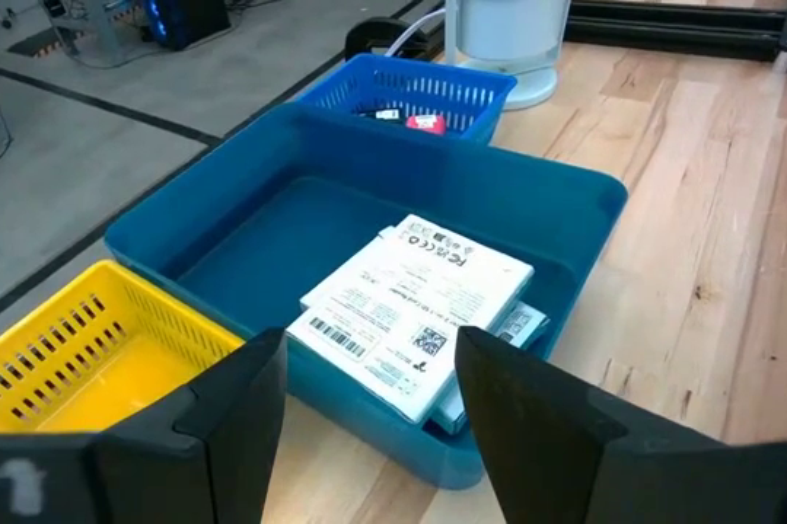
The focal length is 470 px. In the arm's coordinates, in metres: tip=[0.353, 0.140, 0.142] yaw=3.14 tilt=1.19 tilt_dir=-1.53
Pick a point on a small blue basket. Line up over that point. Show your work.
Small blue basket: pixel (448, 80)
Where the gripper would land: below the image
Gap right in the image ≈ 0.081 m
Gap up in the image ≈ 0.333 m
Image right, in the arm's axes = (cos(yaw), sin(yaw)) = (cos(3.14), sin(3.14)) = (-1.000, 0.002)
Image up, in the arm's axes = (-sin(yaw), cos(yaw)) = (-0.002, -1.000)
Move = gap right · image right + gap up · image up = 0.081 · (-1.000, 0.002) + 0.333 · (-0.002, -1.000) = (-0.082, -0.333) m
Target = tip + move = (0.353, 0.140) + (-0.082, -0.333) = (0.271, -0.193) m
Length of the move = √((-0.082)² + (-0.333)²) = 0.343 m
Already lined up (within 0.02 m)? 0.343 ≥ 0.02, so no
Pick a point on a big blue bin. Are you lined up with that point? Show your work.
Big blue bin: pixel (299, 160)
Where the gripper would land: below the image
Gap right in the image ≈ -0.049 m
Gap up in the image ≈ 0.286 m
Image right, in the arm's axes = (cos(yaw), sin(yaw)) = (cos(3.14), sin(3.14)) = (-1.000, 0.002)
Image up, in the arm's axes = (-sin(yaw), cos(yaw)) = (-0.002, -1.000)
Move = gap right · image right + gap up · image up = -0.049 · (-1.000, 0.002) + 0.286 · (-0.002, -1.000) = (0.048, -0.286) m
Target = tip + move = (0.353, 0.140) + (0.048, -0.286) = (0.401, -0.146) m
Length of the move = √(0.048² + (-0.286)²) = 0.290 m
Lined up (within 0.02 m)? 0.290 ≥ 0.02, so no
